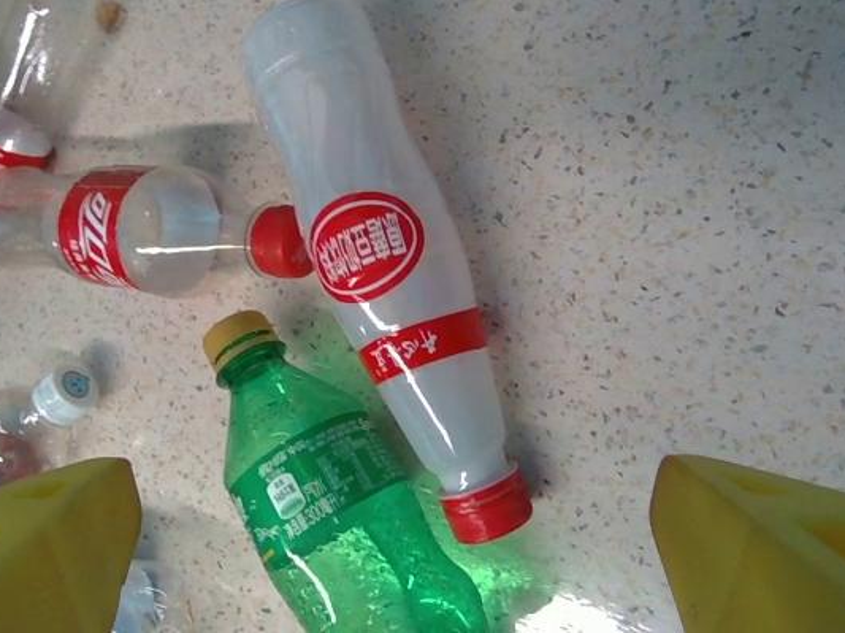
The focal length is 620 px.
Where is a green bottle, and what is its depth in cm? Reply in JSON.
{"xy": [335, 506], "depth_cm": 20.8}
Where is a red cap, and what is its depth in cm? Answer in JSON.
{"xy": [487, 510], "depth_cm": 20.6}
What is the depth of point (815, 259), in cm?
18.8
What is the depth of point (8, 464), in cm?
34.9
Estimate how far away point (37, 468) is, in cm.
36.4
